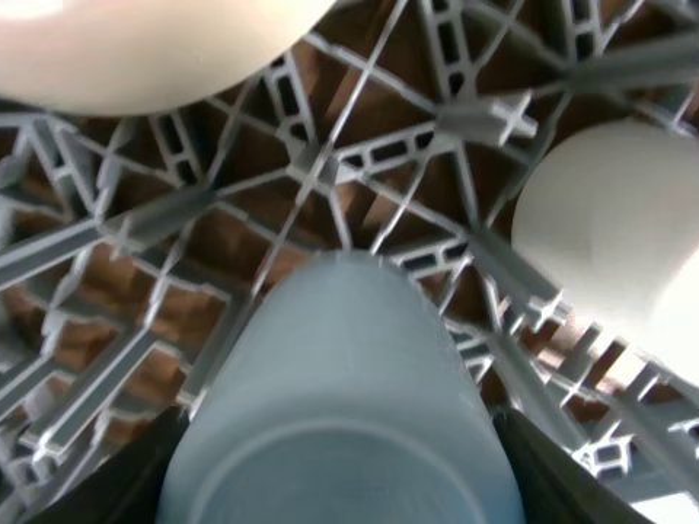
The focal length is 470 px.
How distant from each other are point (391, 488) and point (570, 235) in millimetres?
115

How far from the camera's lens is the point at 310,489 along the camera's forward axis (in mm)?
67

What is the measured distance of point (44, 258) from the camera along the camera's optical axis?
16.9 cm

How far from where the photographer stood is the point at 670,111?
19.0cm

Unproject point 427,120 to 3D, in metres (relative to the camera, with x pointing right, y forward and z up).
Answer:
(0.032, 0.196, 0.059)

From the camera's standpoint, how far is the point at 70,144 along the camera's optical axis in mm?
191

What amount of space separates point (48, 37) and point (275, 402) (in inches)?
4.24

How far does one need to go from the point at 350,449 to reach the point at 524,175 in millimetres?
158

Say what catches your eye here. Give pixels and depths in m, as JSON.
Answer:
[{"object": "blue cup", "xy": [342, 393], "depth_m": 0.072}, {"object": "white cup", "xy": [670, 255], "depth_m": 0.118}, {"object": "cream plate", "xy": [109, 53], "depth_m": 0.120}]

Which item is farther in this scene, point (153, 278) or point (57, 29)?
point (153, 278)

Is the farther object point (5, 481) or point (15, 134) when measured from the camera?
point (5, 481)

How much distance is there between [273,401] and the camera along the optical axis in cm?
7.2

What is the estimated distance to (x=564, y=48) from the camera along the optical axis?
0.18 metres

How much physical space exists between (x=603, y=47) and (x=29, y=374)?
0.29 m

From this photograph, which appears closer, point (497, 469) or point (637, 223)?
point (497, 469)

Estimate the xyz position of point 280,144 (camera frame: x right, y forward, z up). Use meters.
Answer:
(-0.029, 0.199, 0.050)

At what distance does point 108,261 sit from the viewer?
0.704ft

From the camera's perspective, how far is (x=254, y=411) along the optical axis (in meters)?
0.07
